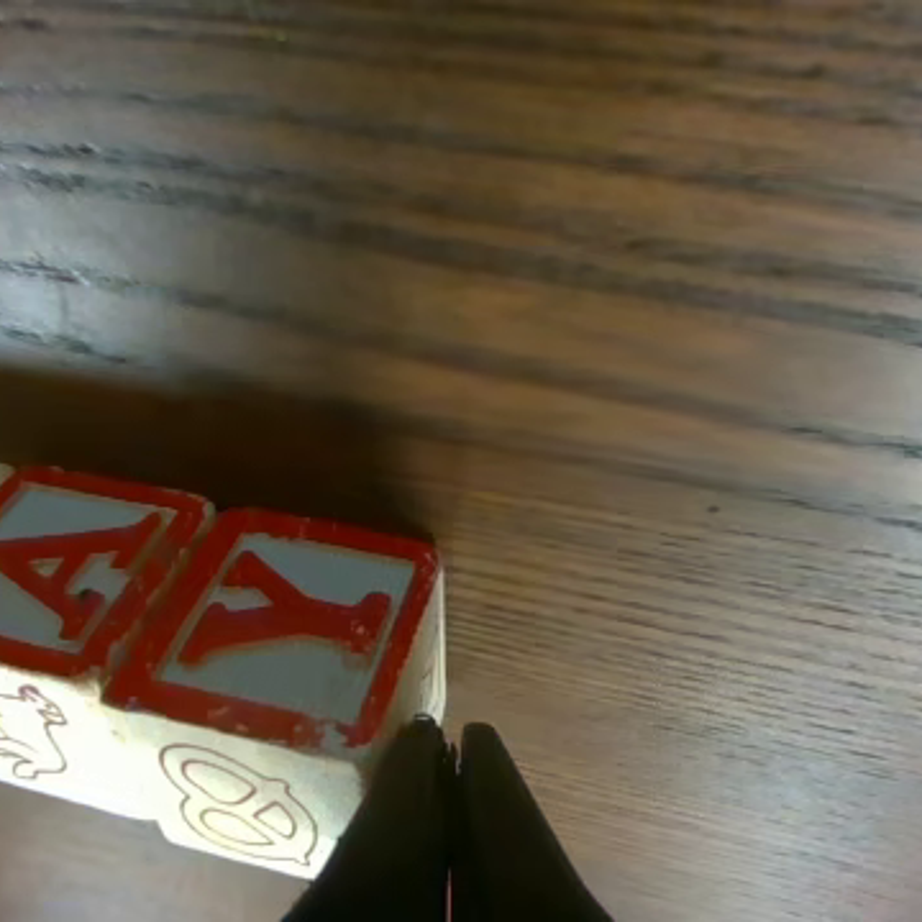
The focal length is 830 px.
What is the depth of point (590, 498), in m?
0.091
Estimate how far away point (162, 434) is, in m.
0.102
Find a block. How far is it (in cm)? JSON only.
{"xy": [280, 669], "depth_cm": 8.9}
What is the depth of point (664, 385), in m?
0.079
